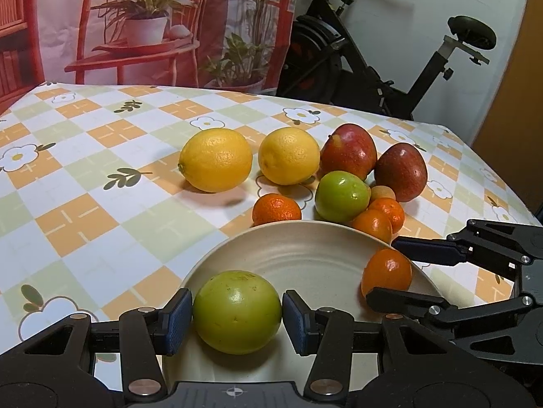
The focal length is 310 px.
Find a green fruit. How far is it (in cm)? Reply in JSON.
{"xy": [237, 311], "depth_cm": 13.8}
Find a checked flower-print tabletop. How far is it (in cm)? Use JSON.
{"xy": [55, 191], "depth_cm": 25.0}
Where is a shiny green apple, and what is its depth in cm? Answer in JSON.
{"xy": [342, 195], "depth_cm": 24.5}
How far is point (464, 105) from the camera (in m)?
1.056
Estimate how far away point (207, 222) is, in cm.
24.9
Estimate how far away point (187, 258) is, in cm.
22.0
